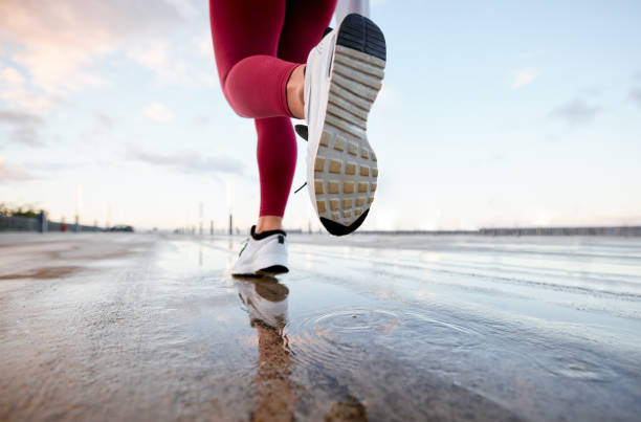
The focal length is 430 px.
Give me the range from the camera to the white sneaker at column 343, row 123. No need to be exact.
About 513 millimeters
